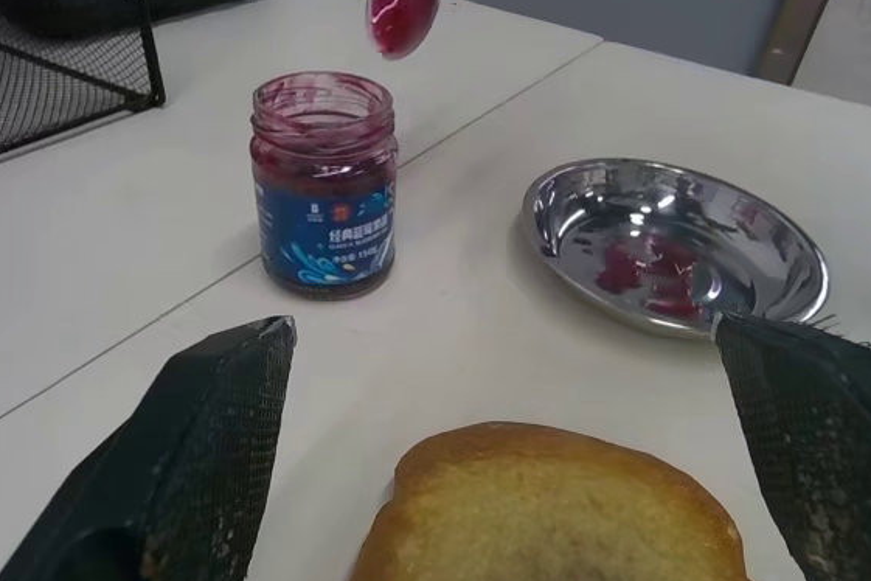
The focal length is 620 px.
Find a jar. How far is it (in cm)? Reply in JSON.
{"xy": [323, 148], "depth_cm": 22.1}
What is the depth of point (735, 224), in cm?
31.3
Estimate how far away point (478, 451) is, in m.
0.184
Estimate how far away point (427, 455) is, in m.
0.181
